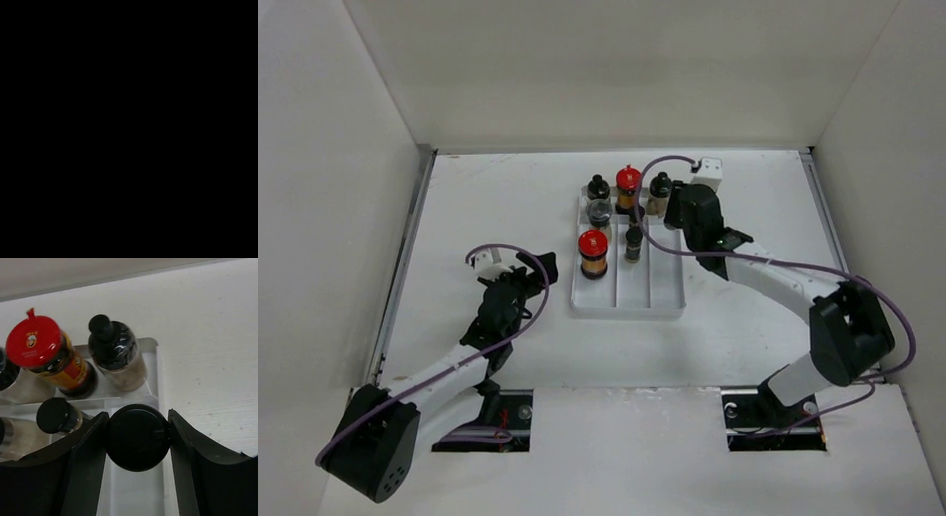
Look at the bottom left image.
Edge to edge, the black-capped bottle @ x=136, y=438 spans 3.8cm.
